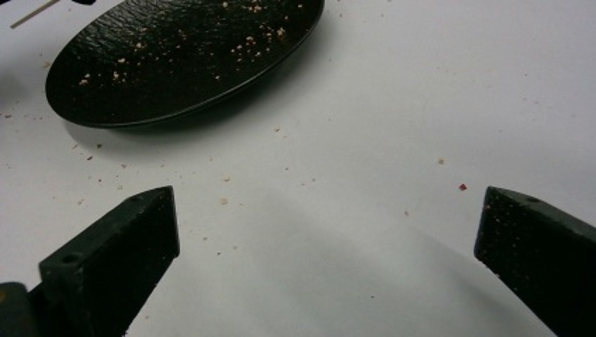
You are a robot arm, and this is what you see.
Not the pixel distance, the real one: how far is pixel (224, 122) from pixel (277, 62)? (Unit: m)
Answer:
0.048
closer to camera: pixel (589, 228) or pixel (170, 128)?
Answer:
pixel (589, 228)
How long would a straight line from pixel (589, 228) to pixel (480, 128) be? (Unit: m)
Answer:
0.093
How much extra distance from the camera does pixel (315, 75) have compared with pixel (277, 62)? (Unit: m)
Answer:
0.025
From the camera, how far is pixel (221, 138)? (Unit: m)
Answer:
0.177
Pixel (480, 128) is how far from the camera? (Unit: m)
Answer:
0.144
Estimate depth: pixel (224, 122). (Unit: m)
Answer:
0.185
